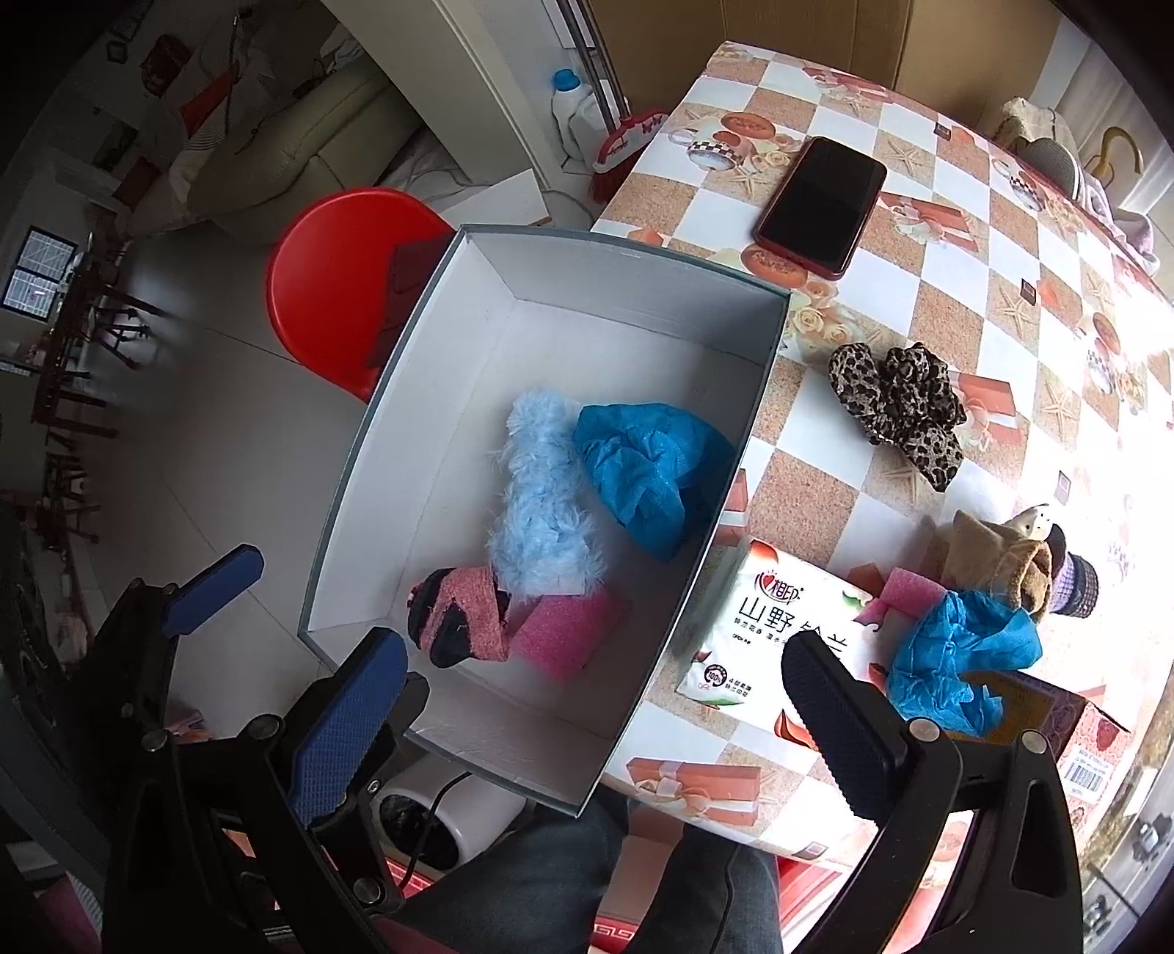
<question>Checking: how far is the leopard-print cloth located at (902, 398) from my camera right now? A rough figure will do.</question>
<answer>0.23 m</answer>
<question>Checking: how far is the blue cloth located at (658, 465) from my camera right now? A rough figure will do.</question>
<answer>0.21 m</answer>
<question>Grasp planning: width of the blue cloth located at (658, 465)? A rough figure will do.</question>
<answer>0.08 m</answer>
